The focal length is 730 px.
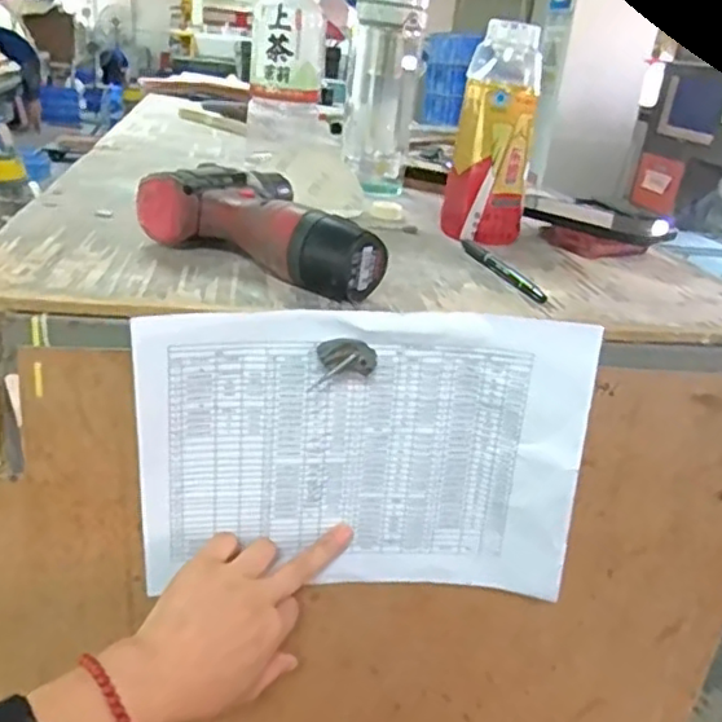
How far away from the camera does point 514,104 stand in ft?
2.04

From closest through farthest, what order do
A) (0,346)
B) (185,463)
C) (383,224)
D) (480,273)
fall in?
(0,346), (185,463), (480,273), (383,224)

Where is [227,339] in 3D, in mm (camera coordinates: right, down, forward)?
(-82, -13, 446)

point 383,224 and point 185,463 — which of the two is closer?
point 185,463

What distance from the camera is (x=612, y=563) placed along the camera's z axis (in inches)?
22.65

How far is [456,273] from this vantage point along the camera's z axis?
57.4 cm

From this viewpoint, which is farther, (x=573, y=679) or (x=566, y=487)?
(x=573, y=679)

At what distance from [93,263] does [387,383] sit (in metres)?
0.21

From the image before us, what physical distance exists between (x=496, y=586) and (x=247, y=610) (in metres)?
0.20

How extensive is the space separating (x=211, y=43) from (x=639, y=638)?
2333 mm

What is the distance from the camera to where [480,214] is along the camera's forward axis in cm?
65.1

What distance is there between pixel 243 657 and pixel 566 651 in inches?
11.67

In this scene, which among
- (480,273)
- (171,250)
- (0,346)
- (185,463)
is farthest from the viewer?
(480,273)

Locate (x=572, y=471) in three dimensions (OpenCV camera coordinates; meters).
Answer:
(0.142, 0.074, 0.486)

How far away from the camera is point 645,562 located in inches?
22.94

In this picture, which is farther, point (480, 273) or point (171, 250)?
point (480, 273)

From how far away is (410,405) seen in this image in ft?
1.60

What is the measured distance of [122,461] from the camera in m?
0.47

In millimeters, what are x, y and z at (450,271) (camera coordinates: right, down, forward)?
(72, -72, 580)

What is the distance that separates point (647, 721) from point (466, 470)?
0.34 meters

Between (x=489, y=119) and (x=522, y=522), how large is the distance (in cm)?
34.2

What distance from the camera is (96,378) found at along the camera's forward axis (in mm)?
441

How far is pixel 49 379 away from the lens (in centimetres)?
43.4
